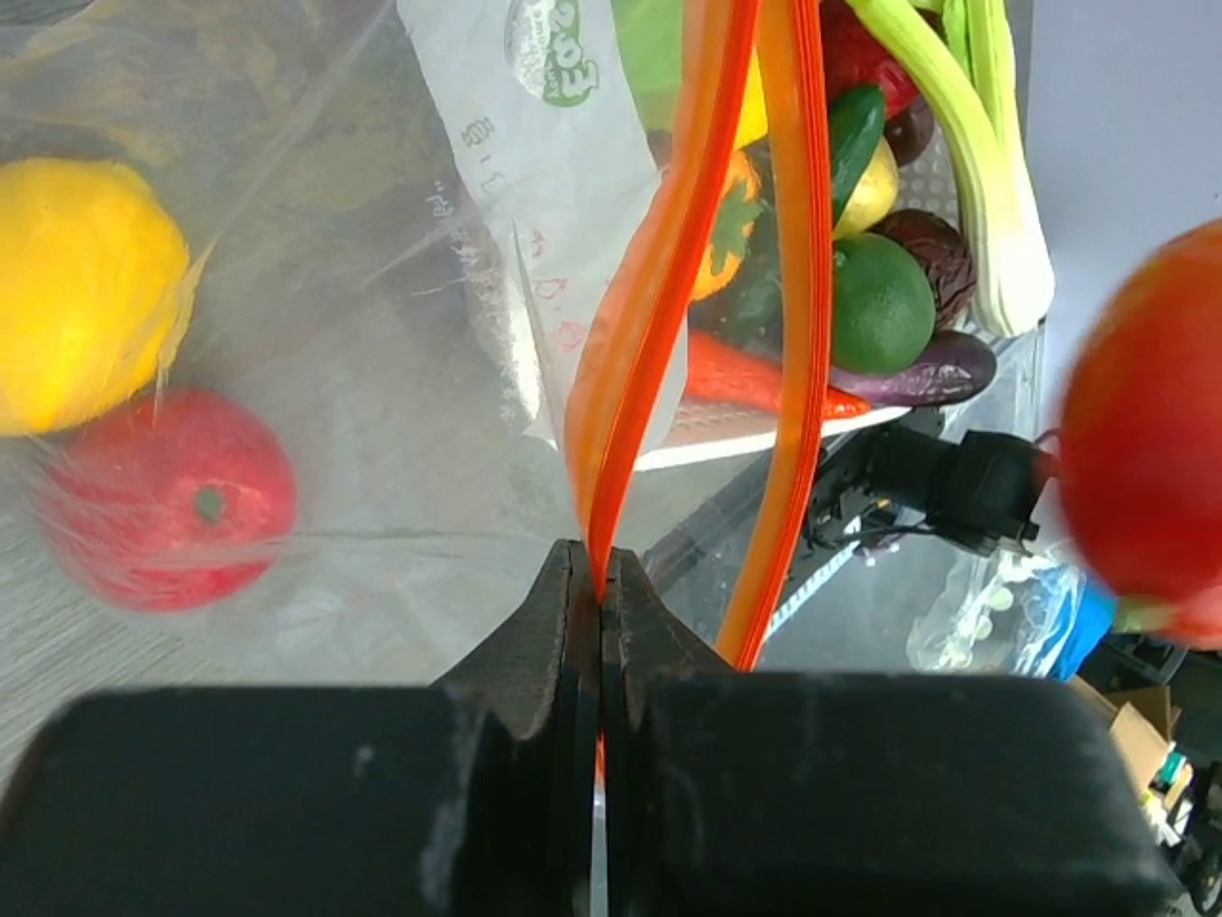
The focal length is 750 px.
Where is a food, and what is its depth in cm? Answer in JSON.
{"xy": [167, 505], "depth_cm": 29.0}
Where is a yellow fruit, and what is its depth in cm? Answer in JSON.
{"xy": [96, 291], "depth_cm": 23.3}
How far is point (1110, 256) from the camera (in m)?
0.71
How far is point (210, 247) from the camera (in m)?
0.28
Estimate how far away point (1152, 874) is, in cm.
3.0
